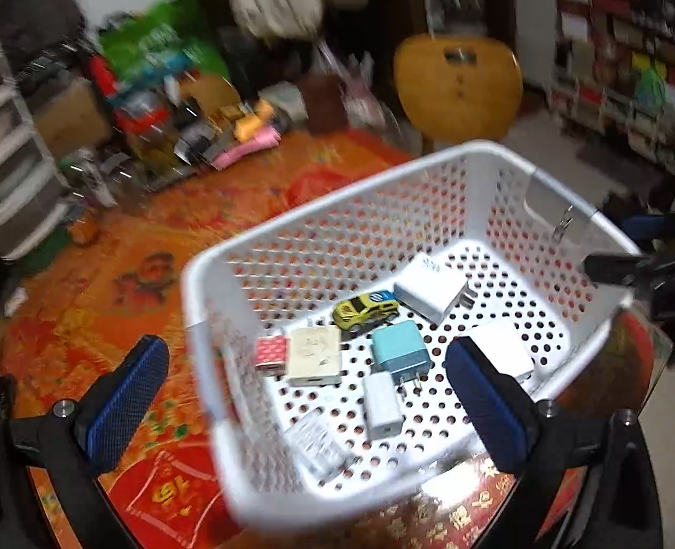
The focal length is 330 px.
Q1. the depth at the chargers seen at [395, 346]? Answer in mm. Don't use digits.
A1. two hundred sixty-eight millimetres

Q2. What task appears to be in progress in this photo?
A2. Small items appear to be being sorted into or picked from a container with a gripper.

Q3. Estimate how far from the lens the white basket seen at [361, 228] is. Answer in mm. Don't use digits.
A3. three hundred two millimetres

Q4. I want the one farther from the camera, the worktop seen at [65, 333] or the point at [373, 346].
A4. the worktop seen at [65, 333]

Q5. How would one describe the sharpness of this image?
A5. The image is somewhat blurry, particularly in the background and towards the edges.

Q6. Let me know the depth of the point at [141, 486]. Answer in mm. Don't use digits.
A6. two hundred thirty-five millimetres

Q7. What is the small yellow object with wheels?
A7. A toy car

